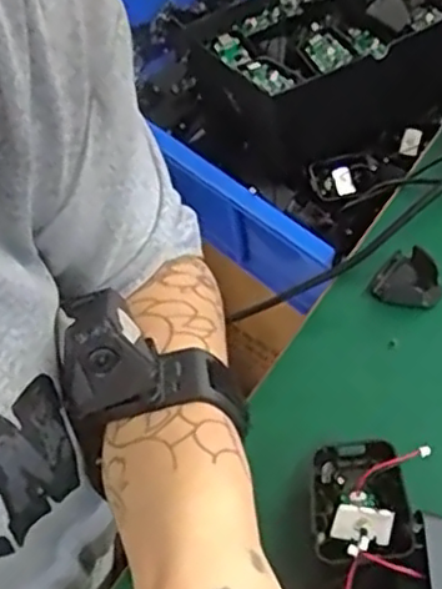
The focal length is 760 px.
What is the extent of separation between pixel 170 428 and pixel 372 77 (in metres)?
0.568

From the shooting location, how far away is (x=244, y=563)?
22.8 centimetres

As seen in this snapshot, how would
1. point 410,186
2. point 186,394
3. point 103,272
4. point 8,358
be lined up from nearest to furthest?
point 8,358 < point 186,394 < point 103,272 < point 410,186

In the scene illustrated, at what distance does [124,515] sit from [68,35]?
171 millimetres

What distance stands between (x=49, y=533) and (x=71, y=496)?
0.74 inches

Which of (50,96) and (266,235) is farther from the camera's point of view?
(266,235)

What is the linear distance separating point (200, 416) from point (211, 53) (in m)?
0.572

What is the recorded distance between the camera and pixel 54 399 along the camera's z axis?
292 mm

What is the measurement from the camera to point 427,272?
0.441 meters

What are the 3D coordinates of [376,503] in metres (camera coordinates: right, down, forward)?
(0.076, 0.102, 0.364)

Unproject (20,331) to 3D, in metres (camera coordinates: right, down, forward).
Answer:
(-0.068, 0.013, 0.270)

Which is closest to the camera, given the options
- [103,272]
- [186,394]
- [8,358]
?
[8,358]

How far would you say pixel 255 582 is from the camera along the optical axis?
223 mm

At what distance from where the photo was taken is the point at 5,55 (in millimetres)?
234

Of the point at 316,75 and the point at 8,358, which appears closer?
the point at 8,358

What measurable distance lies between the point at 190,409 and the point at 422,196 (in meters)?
0.257

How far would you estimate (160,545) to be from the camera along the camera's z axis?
0.244 meters

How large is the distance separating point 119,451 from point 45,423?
0.102 feet

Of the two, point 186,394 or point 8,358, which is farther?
point 186,394

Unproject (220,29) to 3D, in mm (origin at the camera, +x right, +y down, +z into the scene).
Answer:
(1, -282, 825)

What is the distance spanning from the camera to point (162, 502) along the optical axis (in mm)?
258

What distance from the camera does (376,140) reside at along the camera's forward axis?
81.7 cm

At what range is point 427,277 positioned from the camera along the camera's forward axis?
1.446ft
